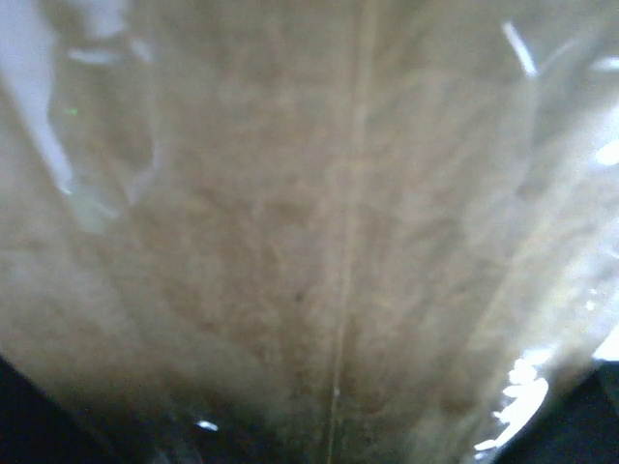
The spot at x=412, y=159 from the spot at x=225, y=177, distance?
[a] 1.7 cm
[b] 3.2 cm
b
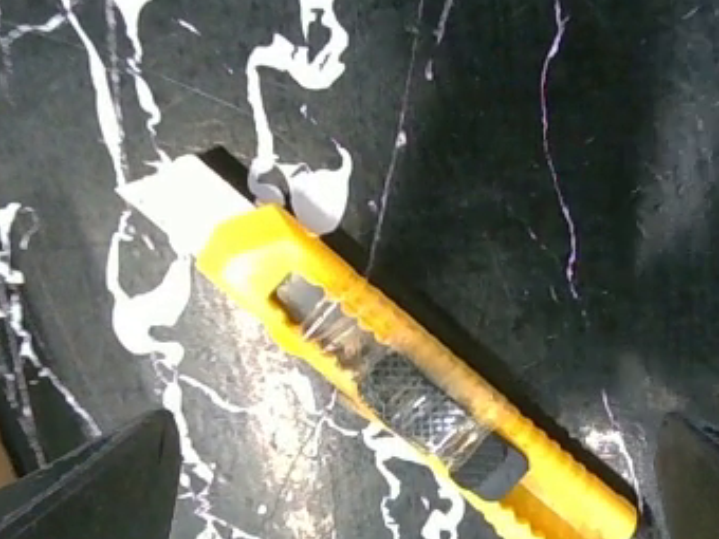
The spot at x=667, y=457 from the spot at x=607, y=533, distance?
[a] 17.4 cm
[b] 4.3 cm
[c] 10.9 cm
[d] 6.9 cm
b
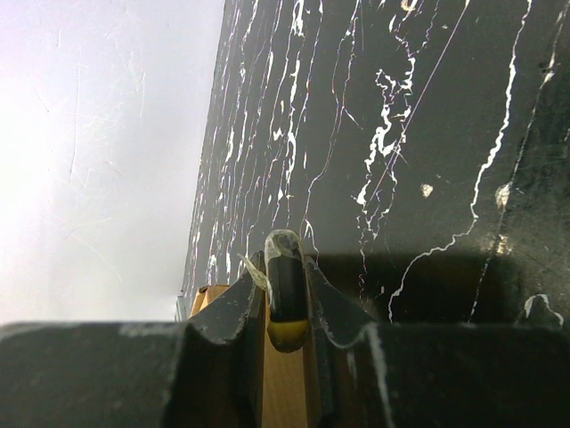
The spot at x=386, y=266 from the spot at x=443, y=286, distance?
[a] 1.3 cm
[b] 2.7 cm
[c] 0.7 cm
b
